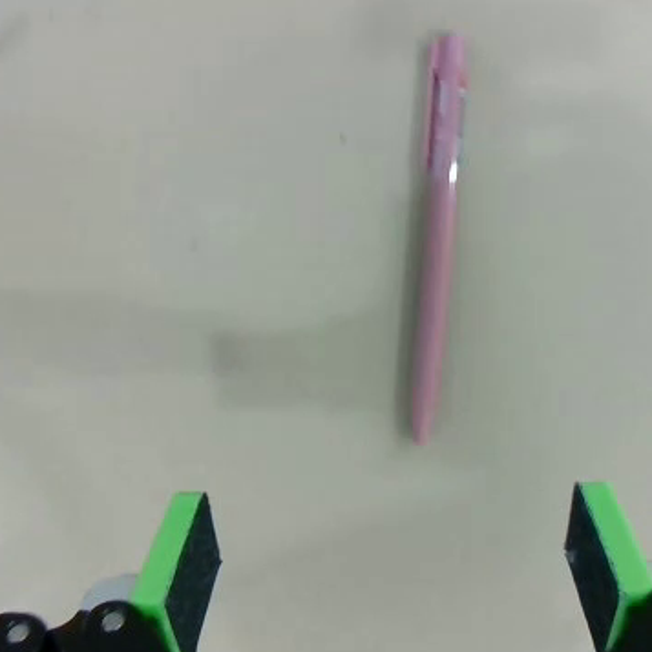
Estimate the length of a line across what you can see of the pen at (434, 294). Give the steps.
True size ≈ 13.9 cm
Edge pixels: (427, 437), (449, 34)
Size in the image = √((449 - 427)² + (437 - 34)²) = 404 px
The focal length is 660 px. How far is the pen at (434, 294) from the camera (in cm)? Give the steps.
Distance from the camera = focal length · true size / size in the image = 660 · 13.9 / 404 = 22.7 cm
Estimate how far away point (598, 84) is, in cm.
21.0
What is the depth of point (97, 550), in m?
0.248
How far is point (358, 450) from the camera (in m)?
0.242
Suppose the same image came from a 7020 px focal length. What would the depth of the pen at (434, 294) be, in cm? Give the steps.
Distance from the camera = focal length · true size / size in the image = 7020 · 13.9 / 404 = 241.5 cm
